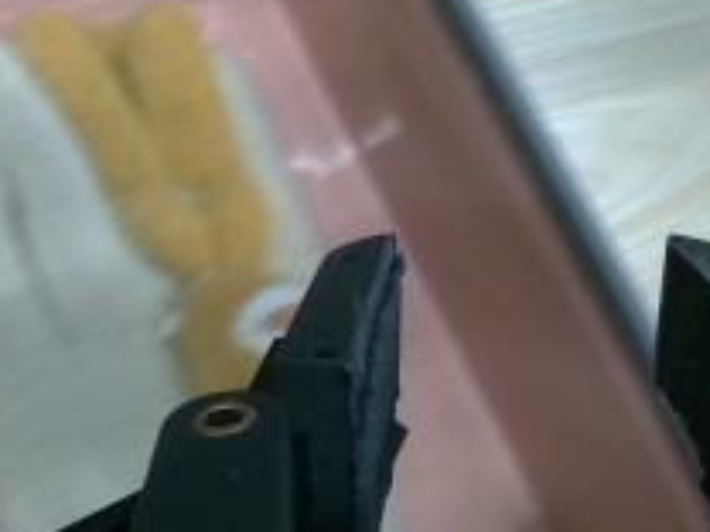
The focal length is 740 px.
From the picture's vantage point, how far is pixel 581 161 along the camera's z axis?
0.275m

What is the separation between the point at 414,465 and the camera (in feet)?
0.741

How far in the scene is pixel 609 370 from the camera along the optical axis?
0.168 meters

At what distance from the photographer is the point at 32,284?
18.3 cm

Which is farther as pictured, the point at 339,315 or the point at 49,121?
the point at 49,121

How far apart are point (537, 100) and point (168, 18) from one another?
0.136 metres

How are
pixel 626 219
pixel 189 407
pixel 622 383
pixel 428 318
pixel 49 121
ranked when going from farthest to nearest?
pixel 626 219 > pixel 428 318 > pixel 49 121 > pixel 622 383 > pixel 189 407

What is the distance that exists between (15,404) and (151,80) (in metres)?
0.096

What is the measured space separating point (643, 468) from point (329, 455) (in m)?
0.120

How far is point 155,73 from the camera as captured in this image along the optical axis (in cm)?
21.8

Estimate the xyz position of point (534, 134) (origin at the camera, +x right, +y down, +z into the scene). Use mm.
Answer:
(42, -31, 168)

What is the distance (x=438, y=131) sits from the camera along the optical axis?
0.656ft

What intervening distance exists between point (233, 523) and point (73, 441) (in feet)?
0.400

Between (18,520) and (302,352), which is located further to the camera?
(18,520)

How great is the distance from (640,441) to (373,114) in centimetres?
12.5

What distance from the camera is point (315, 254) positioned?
21.3cm

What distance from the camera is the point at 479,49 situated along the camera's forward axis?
0.568 ft

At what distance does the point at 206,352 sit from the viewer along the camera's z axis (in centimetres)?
17.3

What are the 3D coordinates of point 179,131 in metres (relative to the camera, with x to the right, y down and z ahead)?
(-0.047, -0.037, 0.213)

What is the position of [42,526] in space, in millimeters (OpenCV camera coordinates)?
(-64, 54, 166)

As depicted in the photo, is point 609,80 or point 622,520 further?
point 609,80

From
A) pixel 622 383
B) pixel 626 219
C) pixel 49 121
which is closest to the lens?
pixel 622 383

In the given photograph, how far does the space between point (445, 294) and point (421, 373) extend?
0.026m
